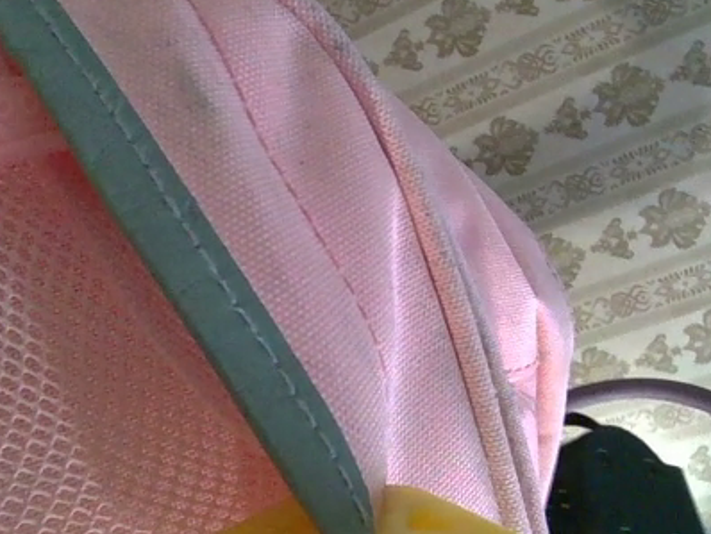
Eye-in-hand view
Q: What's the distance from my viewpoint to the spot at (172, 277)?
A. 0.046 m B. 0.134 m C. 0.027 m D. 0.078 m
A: D.
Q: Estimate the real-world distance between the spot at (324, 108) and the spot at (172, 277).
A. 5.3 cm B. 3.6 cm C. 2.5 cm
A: A.
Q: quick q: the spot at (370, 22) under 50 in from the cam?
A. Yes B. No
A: A.
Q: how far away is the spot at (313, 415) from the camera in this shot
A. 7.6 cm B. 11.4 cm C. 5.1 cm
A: A.
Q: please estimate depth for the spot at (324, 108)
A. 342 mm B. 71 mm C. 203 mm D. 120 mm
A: D.
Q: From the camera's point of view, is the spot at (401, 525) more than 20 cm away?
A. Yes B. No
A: B.
